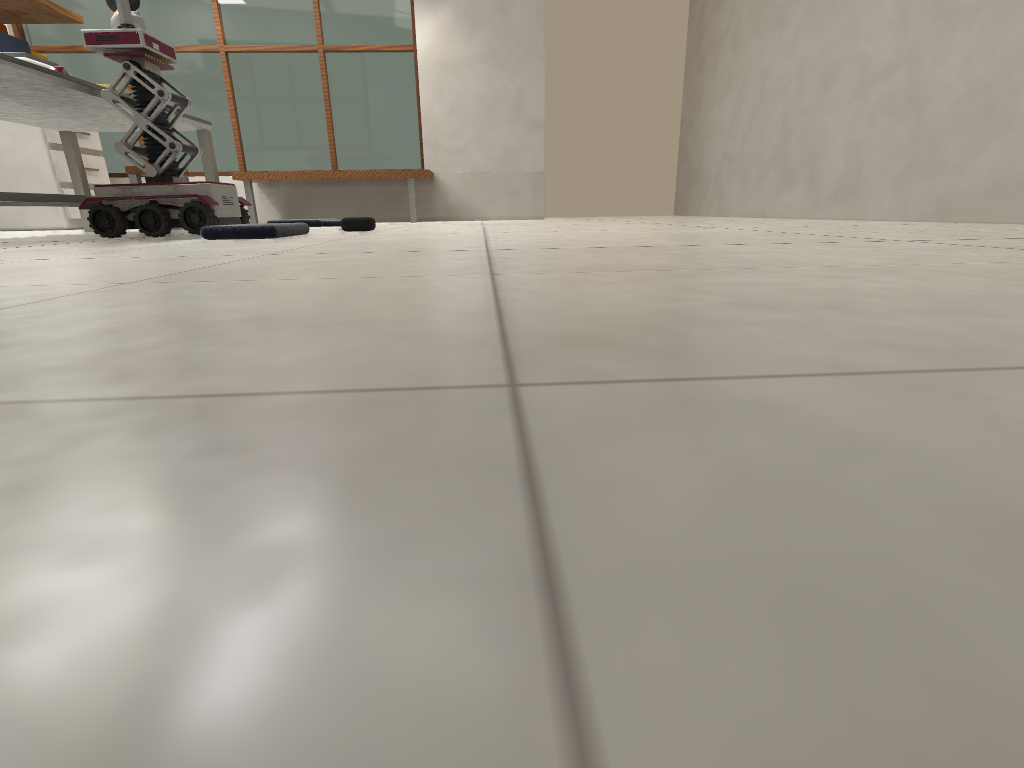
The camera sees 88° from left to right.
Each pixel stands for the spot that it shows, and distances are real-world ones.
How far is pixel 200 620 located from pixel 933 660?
18.4 centimetres

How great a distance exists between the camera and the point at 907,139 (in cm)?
327.6

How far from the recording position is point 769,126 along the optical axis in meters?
4.818

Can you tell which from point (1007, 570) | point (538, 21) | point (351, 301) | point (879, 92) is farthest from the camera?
point (538, 21)

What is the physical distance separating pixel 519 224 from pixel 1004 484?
158.99 inches

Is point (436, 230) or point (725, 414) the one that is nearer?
point (725, 414)

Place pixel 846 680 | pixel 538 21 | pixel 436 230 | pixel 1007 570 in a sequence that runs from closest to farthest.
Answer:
1. pixel 846 680
2. pixel 1007 570
3. pixel 436 230
4. pixel 538 21

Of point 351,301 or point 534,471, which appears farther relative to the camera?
point 351,301

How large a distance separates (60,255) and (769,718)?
2040 millimetres

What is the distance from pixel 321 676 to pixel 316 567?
0.140 feet

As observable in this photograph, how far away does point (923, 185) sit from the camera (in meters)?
3.170

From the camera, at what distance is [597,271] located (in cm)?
91.2

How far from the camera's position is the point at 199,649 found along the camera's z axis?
5.18 inches

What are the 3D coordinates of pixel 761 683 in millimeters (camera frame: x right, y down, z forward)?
(57, 68, 119)

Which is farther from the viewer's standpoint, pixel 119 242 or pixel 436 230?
pixel 436 230

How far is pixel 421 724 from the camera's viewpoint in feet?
0.365

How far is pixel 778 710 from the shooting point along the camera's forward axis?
4.45 inches

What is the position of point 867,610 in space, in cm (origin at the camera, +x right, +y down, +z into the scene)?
(9.5, 6.0, 14.0)

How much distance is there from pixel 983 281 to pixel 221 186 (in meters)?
3.198

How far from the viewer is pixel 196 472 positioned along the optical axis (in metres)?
0.223

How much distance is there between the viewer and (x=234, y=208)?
297.7 cm

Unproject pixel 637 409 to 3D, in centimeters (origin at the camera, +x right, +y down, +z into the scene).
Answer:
(6.8, 1.4, 28.3)

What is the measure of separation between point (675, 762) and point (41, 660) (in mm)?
150
